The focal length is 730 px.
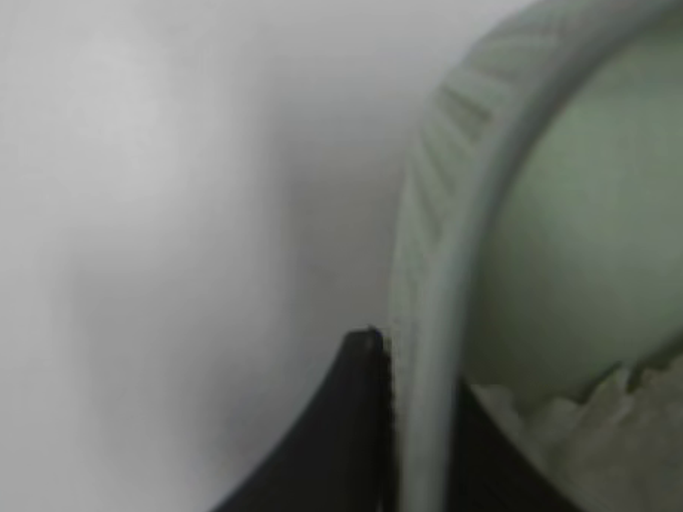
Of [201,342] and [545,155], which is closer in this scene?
[545,155]

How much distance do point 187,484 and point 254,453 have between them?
2.1 centimetres

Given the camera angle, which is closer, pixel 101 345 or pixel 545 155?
pixel 545 155

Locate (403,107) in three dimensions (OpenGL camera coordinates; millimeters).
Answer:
(17, 42, -201)

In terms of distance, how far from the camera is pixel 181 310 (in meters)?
0.208

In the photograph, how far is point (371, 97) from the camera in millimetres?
199

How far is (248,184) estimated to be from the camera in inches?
7.92

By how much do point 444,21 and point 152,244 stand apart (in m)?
0.101

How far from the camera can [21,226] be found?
196 millimetres

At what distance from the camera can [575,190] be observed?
17.8 cm

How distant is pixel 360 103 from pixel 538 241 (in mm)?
61

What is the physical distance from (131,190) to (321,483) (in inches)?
5.38

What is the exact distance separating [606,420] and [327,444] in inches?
4.88

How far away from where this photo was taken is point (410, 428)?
9.7cm

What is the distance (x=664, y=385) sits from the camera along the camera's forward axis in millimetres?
187

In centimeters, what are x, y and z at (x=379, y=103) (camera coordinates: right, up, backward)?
(1.0, 4.2, -20.0)

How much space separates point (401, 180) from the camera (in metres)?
0.206

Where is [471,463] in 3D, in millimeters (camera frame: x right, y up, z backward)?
(14, -22, -81)

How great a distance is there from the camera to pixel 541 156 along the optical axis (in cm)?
17.6

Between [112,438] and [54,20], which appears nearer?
[54,20]
